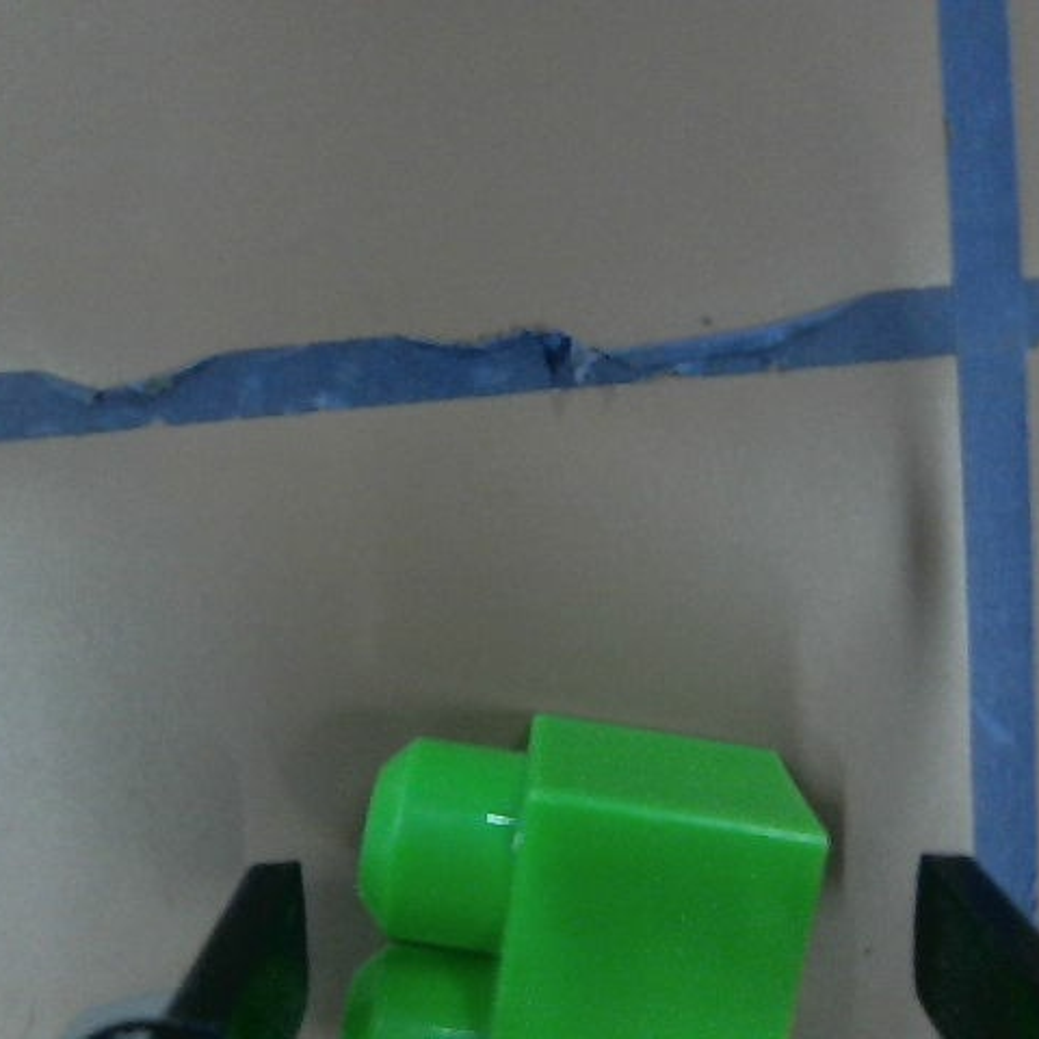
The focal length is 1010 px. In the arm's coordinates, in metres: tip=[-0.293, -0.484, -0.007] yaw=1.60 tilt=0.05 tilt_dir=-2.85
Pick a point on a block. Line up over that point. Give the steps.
Block: at (592, 888)
Where the gripper would land: (604, 881)
Gap right in the image ≈ -0.004 m
Gap up in the image ≈ 0.015 m
Image right, in the arm's axes = (cos(yaw), sin(yaw)) = (cos(1.60), sin(1.60)) = (-0.029, 1.000)
Image up, in the arm's axes = (-sin(yaw), cos(yaw)) = (-1.000, -0.029)
Move = gap right × image right + gap up × image up = -0.004 × (-0.029, 1.000) + 0.015 × (-1.000, -0.029) = (-0.015, -0.004) m
Goal = tip + move = (-0.293, -0.484) + (-0.015, -0.004) = (-0.308, -0.488) m
Distance to move = √((-0.015)² + (-0.004)²) = 0.016 m
Lined up before the move (within 0.02 m)? 0.016 < 0.02, so yes
